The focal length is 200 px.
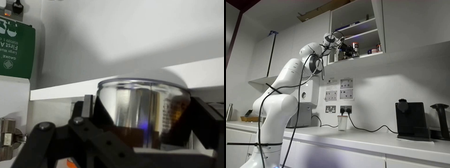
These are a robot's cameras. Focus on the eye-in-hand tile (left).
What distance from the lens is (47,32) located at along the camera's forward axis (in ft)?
3.162

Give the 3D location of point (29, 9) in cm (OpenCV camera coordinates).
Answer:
(-43.0, -38.7, 100.3)

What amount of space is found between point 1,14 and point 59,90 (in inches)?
33.57

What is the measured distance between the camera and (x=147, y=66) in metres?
0.506

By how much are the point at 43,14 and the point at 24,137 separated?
2.794 feet

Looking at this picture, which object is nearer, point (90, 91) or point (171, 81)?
point (171, 81)

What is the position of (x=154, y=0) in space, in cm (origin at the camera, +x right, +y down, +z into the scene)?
(10.7, -21.0, 51.2)

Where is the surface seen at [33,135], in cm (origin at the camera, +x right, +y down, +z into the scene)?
(-4.3, 2.8, 10.5)

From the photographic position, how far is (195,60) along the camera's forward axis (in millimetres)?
423

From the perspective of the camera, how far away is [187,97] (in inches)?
5.96

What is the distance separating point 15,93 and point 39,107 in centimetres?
5.2

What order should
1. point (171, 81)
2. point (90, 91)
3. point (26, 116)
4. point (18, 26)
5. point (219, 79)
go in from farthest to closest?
point (18, 26) > point (26, 116) > point (90, 91) > point (171, 81) > point (219, 79)

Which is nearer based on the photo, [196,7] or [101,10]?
[196,7]

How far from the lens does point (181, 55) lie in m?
0.446

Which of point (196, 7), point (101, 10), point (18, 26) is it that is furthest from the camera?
point (18, 26)

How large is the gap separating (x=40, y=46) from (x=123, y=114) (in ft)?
3.140

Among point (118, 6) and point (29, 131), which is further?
point (118, 6)

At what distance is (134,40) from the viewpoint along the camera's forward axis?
1.798 ft

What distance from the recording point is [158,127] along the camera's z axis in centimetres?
13.3

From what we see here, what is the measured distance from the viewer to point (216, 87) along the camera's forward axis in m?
0.137

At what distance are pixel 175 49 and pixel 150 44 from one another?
0.069 m

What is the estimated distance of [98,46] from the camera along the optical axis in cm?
65.9
